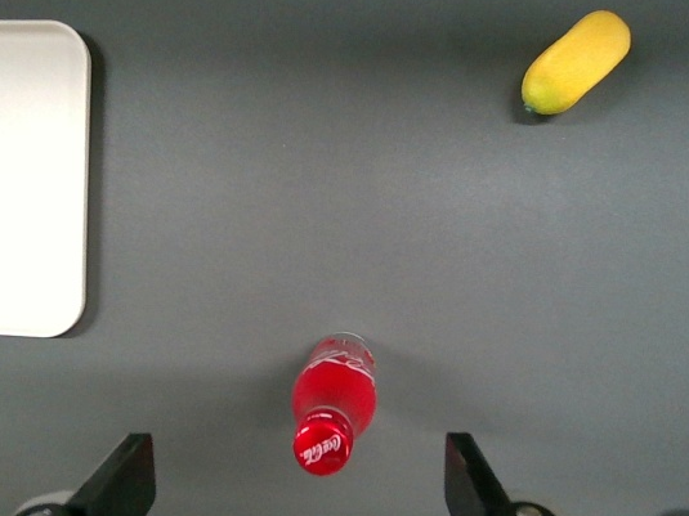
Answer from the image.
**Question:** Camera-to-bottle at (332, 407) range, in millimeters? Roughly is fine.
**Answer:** 240

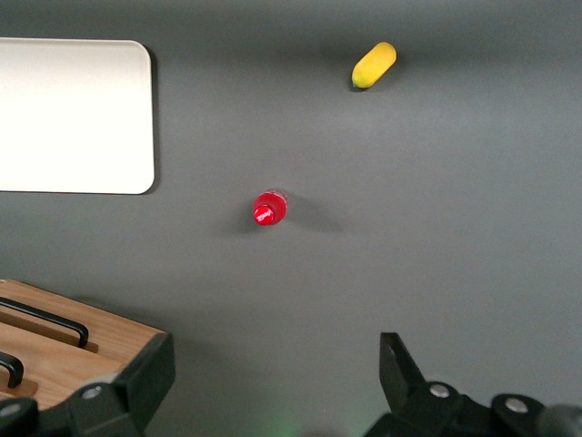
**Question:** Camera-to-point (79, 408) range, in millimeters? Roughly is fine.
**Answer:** 92

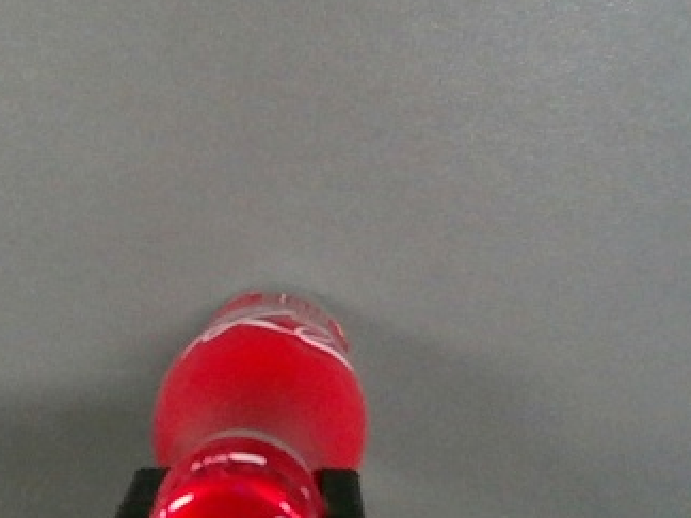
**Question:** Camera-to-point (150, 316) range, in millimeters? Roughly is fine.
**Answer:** 303

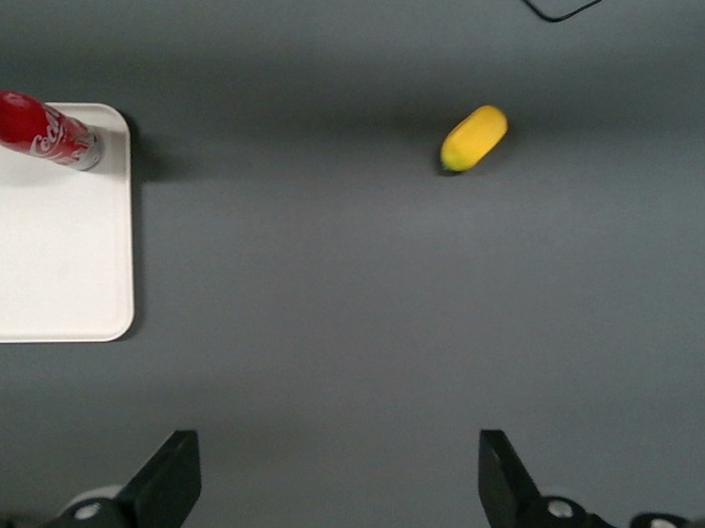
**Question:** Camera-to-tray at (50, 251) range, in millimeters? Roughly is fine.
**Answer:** 544

